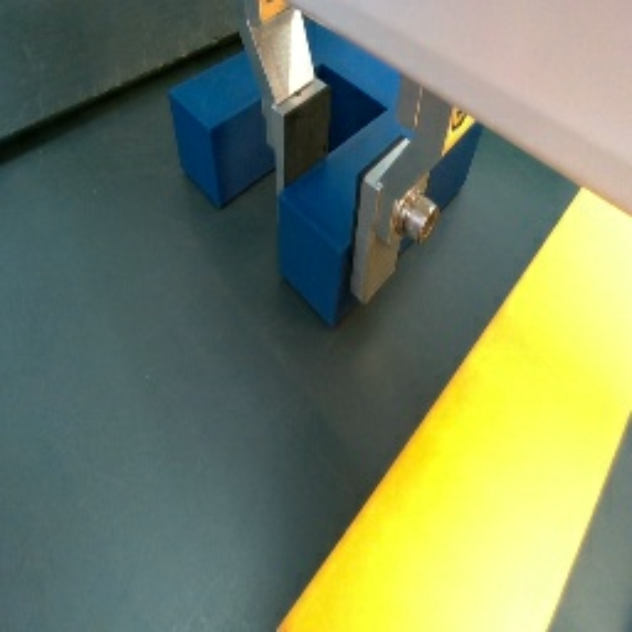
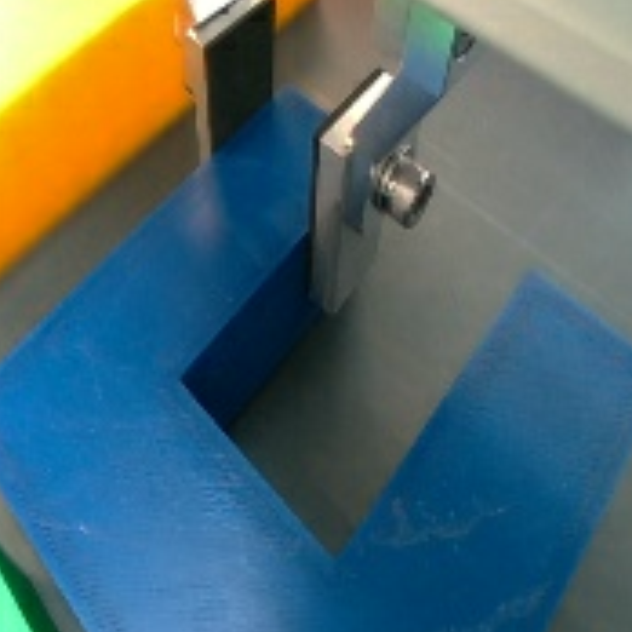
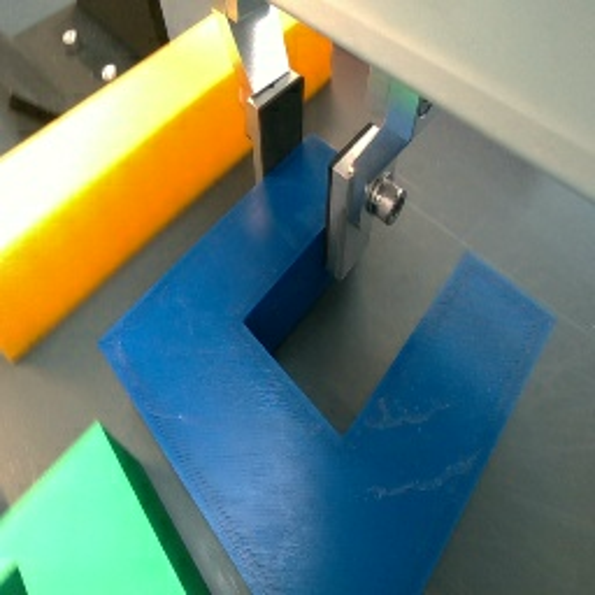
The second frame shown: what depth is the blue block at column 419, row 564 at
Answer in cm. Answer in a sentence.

The z-distance from the camera to the blue block at column 419, row 564 is 9.7 cm.

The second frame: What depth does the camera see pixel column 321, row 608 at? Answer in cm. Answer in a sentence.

The distance from the camera to pixel column 321, row 608 is 9.2 cm.

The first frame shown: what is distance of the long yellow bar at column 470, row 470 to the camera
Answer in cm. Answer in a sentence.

The long yellow bar at column 470, row 470 appears at a camera distance of 8.8 cm.

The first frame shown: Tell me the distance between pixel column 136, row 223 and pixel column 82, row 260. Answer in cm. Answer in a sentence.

A string stretched from pixel column 136, row 223 to pixel column 82, row 260 would measure 2.5 cm.

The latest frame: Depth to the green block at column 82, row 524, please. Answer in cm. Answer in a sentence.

In camera coordinates, the green block at column 82, row 524 has a depth of 9.0 cm.

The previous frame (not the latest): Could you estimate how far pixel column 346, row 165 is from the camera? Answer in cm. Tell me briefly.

The camera depth at pixel column 346, row 165 is 12.1 cm.

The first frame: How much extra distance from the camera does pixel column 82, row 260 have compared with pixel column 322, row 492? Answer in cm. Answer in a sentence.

From the camera, pixel column 82, row 260 is more distant than pixel column 322, row 492 by 3.8 cm.

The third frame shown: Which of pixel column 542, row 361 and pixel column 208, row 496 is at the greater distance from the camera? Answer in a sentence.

Of pixel column 542, row 361 and pixel column 208, row 496, the more distant from the viewpoint is pixel column 542, row 361.

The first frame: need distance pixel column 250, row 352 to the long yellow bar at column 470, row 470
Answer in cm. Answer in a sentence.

The estimated distance from the long yellow bar at column 470, row 470 to pixel column 250, row 352 is 8.2 cm.

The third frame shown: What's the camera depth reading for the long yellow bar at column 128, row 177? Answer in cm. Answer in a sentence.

The range from the camera to the long yellow bar at column 128, row 177 is 14.7 cm.

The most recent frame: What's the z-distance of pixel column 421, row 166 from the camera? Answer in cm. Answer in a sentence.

The z-distance from the camera to pixel column 421, row 166 is 18.2 cm.

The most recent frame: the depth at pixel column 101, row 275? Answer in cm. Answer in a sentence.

By my estimate, pixel column 101, row 275 is 15.8 cm from the camera.

